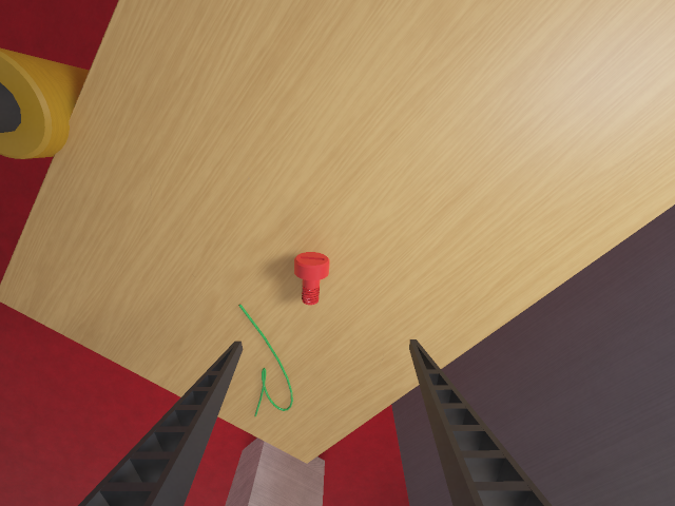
Prompt: What's the depth of the bolt located at 311,272 in this frame? In metres, please. Leave out the unit.
Response: 0.275

Prompt: What's the depth of the point at 219,293 in this frame? In metres, please. Leave out the unit.
Response: 0.332

Prompt: What's the depth of the point at 430,38 in this frame? In metres, please. Leave out the unit.
Response: 0.227

Prompt: What's the depth of the point at 672,369 in this frame? In metres, please. Leave out the unit.
Response: 0.404

Prompt: What's the depth of the point at 177,201 in this frame? In metres, please. Leave out the unit.
Response: 0.287

Prompt: What's the depth of the point at 556,368 in this frame? In metres, please. Leave out the unit.
Response: 0.521

Prompt: depth of the point at 91,183
In metres, please. Leave out the unit.
Response: 0.281

Prompt: depth from camera for the point at 562,486
In metres, please. Leave out the unit.
Response: 0.416

